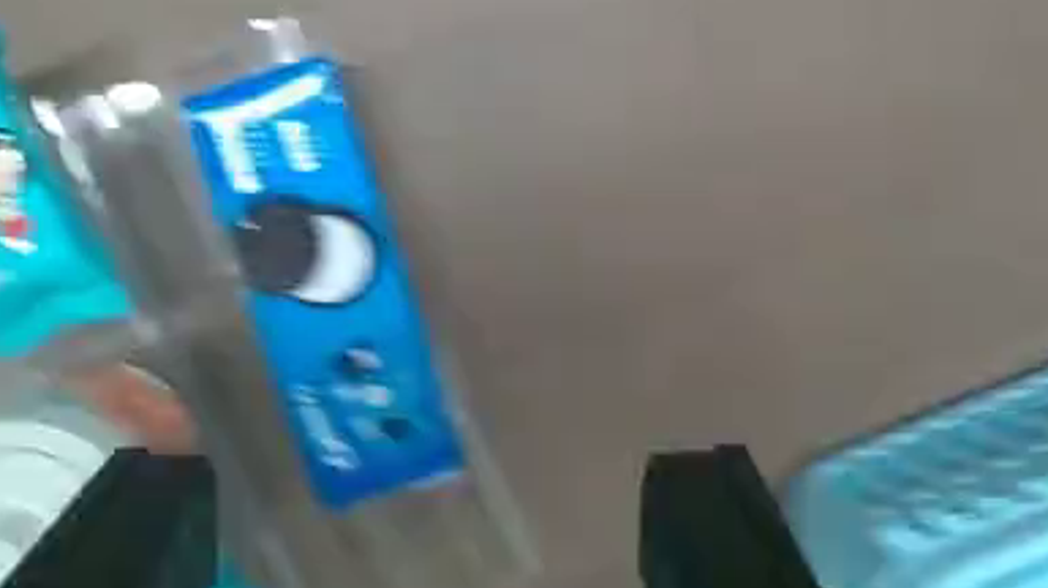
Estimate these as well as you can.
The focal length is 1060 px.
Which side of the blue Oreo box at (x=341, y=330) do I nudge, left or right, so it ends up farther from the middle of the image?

right

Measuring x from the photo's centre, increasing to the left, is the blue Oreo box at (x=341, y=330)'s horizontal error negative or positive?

positive

